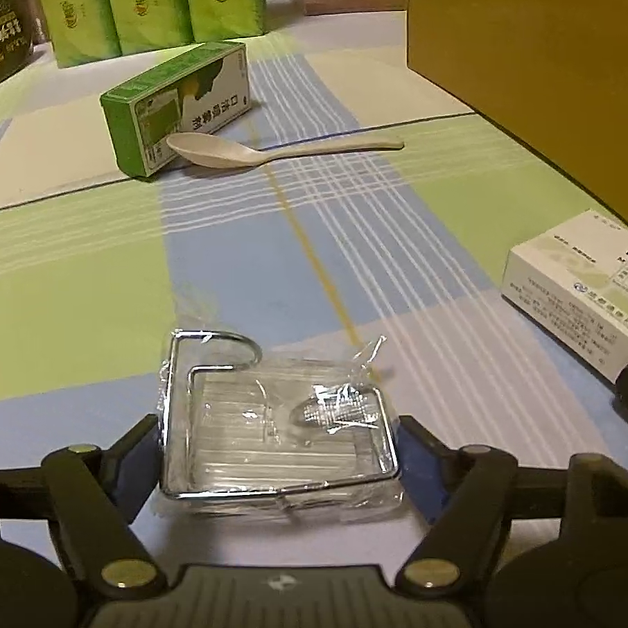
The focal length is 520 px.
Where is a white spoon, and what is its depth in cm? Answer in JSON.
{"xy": [208, 151], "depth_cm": 31.5}
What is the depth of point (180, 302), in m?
0.237
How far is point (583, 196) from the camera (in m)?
0.276
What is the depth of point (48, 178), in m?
0.336
